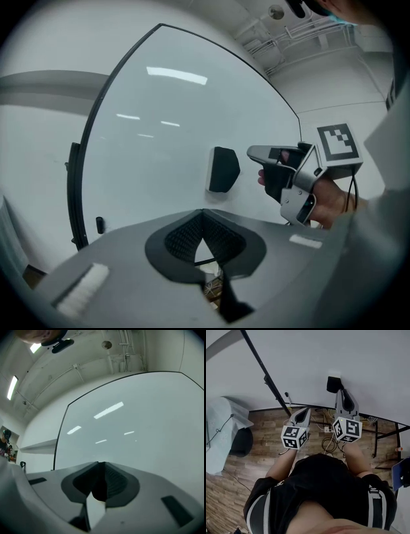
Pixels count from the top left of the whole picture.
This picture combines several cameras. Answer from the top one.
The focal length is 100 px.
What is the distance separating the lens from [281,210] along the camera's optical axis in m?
0.119

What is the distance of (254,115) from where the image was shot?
34.8 cm

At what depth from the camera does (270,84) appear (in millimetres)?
451

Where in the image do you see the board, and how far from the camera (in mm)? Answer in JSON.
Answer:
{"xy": [152, 126], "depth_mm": 198}

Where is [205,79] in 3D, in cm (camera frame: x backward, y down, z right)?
(-25.5, -26.2, 0.3)

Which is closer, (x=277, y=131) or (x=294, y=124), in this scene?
(x=277, y=131)

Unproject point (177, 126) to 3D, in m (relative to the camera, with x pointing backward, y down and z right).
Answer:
(-0.222, -0.088, -0.066)

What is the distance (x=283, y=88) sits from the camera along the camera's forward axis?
1.252m

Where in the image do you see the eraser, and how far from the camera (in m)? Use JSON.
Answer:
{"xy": [223, 169], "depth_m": 0.251}

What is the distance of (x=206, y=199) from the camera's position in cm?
25.5

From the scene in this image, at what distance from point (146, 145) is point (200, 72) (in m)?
0.277

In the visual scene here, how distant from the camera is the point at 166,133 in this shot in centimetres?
21.2

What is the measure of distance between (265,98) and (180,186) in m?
0.562

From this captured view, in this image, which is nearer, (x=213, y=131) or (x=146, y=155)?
(x=146, y=155)

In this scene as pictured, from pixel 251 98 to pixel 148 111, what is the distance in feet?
1.289

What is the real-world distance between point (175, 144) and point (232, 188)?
20.5 centimetres

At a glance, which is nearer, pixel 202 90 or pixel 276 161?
pixel 276 161

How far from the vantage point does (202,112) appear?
25.1cm

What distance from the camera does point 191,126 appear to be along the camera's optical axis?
0.782 ft
